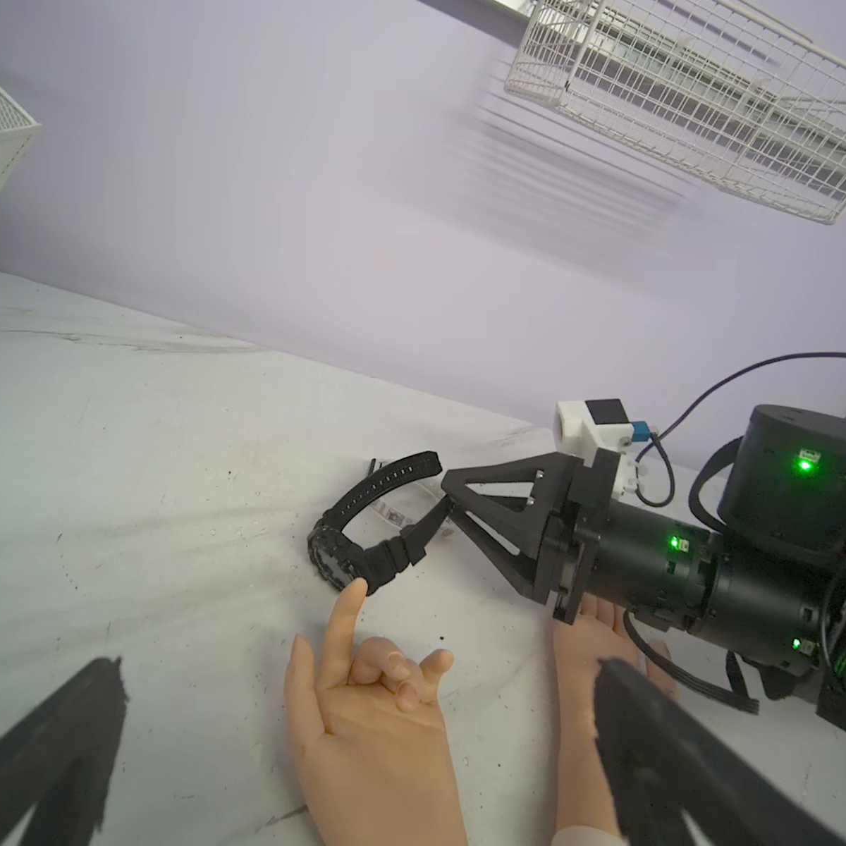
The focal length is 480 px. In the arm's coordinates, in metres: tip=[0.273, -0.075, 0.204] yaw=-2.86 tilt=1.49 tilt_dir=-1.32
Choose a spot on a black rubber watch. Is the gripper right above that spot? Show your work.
Black rubber watch: pixel (342, 559)
Going straight down, the gripper lands: below the picture
Gap right in the picture ≈ 0.040 m
Gap up in the picture ≈ 0.181 m
Picture right, in the arm's axes = (cos(yaw), sin(yaw)) = (cos(-2.86), sin(-2.86)) = (-0.961, -0.278)
Picture up, in the arm's axes = (-sin(yaw), cos(yaw)) = (0.278, -0.961)
Move = gap right · picture right + gap up · picture up = 0.040 · (-0.961, -0.278) + 0.181 · (0.278, -0.961) = (0.012, -0.185) m
Target = tip + move = (0.273, -0.075) + (0.012, -0.185) = (0.285, -0.260) m
Distance to move = √(0.012² + (-0.185)²) = 0.185 m
Lined up (within 0.02 m)? 0.185 ≥ 0.02, so no
